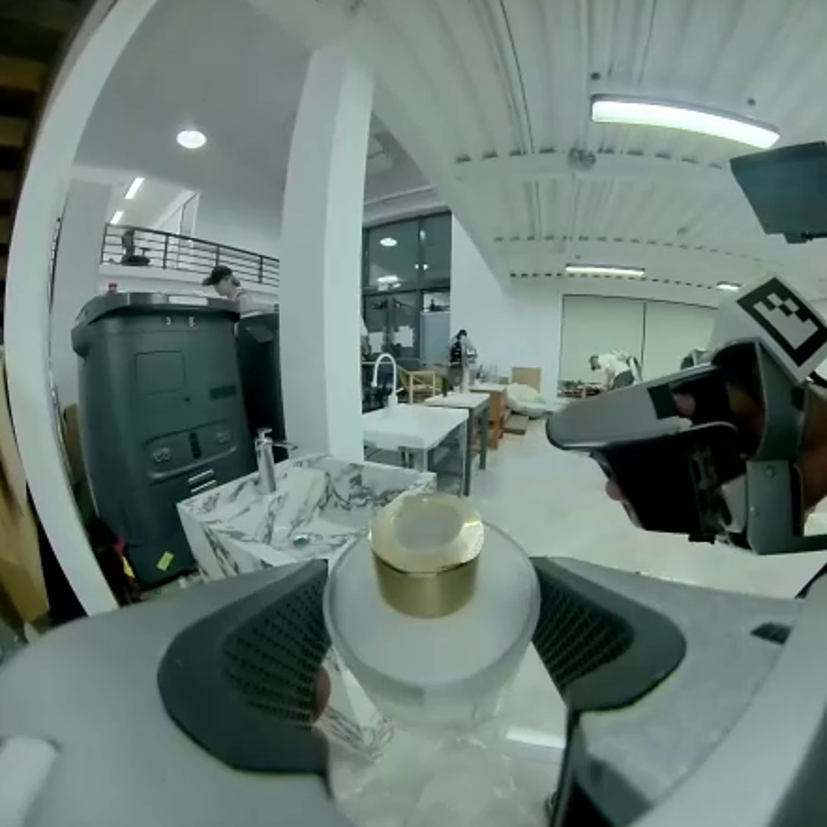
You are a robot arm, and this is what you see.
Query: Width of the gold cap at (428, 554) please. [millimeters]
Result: Roughly 29 mm.
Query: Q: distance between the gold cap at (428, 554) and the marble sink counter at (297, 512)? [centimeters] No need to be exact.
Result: Roughly 81 cm.
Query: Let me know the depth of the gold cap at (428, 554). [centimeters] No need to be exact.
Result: Roughly 6 cm.
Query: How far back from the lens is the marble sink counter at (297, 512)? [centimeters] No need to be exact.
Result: Roughly 74 cm.
